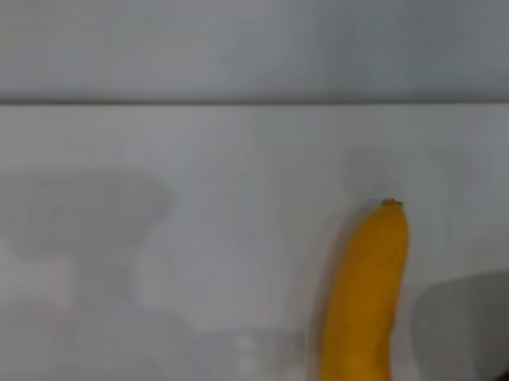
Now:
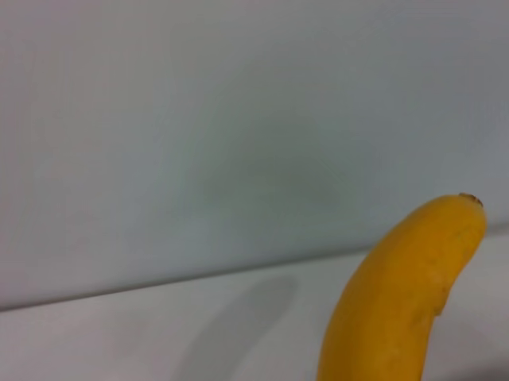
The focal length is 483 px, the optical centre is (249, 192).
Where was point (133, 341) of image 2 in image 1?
[222, 159]
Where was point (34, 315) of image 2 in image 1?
[115, 111]
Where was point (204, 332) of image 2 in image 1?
[300, 164]
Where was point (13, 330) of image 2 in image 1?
[92, 123]
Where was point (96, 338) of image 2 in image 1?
[182, 148]
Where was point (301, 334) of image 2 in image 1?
[407, 184]
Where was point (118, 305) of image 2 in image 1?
[207, 116]
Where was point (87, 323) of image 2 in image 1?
[173, 130]
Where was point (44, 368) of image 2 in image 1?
[125, 171]
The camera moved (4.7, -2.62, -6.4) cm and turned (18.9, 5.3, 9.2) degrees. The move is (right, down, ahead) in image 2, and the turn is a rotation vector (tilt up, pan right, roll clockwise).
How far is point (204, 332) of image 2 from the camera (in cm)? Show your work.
In image 1: (300, 164)
Lens distortion: small
Corrected for the turn = (300, 164) rotated by (-18.9, -5.3, -9.2) degrees = (264, 321)
Shift in x = 264 - 204 = 60 px
Pixels from centre = 264 - 249 = 15 px
Depth = (focal length * move right - pixels from centre * move ahead) / shift = (483 * 4.7 - 15 * (-6.4)) / 60 = (2270.1 - (-96)) / 60 = 2366.1 / 60 = 39.4 cm
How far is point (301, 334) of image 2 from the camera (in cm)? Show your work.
In image 1: (407, 184)
Lens distortion: small
Corrected for the turn = (407, 184) rotated by (-18.9, -5.3, -9.2) degrees = (374, 323)
Shift in x = 374 - 301 = 73 px
Pixels from centre = 374 - 249 = 125 px
Depth = (focal length * move right - pixels from centre * move ahead) / shift = (483 * 4.7 - 125 * (-6.4)) / 73 = (2270.1 - (-800)) / 73 = 3070.1 / 73 = 42.1 cm
